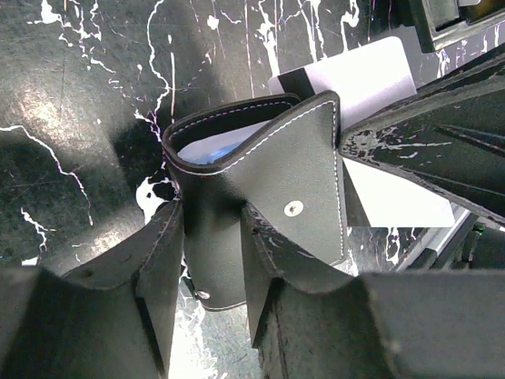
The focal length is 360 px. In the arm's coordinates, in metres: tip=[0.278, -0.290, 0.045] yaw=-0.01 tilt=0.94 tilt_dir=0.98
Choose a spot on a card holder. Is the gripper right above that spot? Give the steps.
Card holder: pixel (287, 170)
Where the gripper would land: (211, 210)
Error right in the picture ≈ 0.023 m
Error up in the picture ≈ 0.017 m
Picture right, in the arm's axes = (cos(yaw), sin(yaw)) = (cos(-0.01), sin(-0.01)) = (1.000, -0.010)
Picture up, in the arm's axes = (-sin(yaw), cos(yaw)) = (0.010, 1.000)
Move = error right × picture right + error up × picture up = 0.023 × (1.000, -0.010) + 0.017 × (0.010, 1.000) = (0.023, 0.017) m
New position = tip + move = (0.278, -0.290) + (0.023, 0.017) = (0.301, -0.273) m
Length of the move = √(0.023² + 0.017²) = 0.029 m
Lined up (within 0.02 m)? 0.029 ≥ 0.02, so no
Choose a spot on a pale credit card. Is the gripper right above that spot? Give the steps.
Pale credit card: pixel (369, 79)
Where the gripper would land: (211, 210)
Error right in the picture ≈ 0.037 m
Error up in the picture ≈ 0.053 m
Picture right, in the arm's axes = (cos(yaw), sin(yaw)) = (cos(-0.01), sin(-0.01)) = (1.000, -0.010)
Picture up, in the arm's axes = (-sin(yaw), cos(yaw)) = (0.010, 1.000)
Move = error right × picture right + error up × picture up = 0.037 × (1.000, -0.010) + 0.053 × (0.010, 1.000) = (0.038, 0.053) m
New position = tip + move = (0.278, -0.290) + (0.038, 0.053) = (0.316, -0.237) m
Length of the move = √(0.038² + 0.053²) = 0.065 m
Lined up (within 0.02 m)? 0.065 ≥ 0.02, so no
